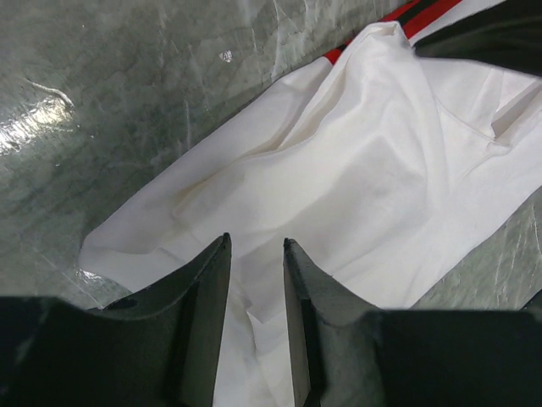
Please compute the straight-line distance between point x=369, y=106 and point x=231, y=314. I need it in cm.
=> 17
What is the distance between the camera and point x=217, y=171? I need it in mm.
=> 174
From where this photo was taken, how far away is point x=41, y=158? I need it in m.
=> 0.16
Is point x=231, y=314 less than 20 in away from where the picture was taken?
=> Yes
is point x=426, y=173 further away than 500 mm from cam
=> No
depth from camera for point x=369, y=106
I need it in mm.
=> 218
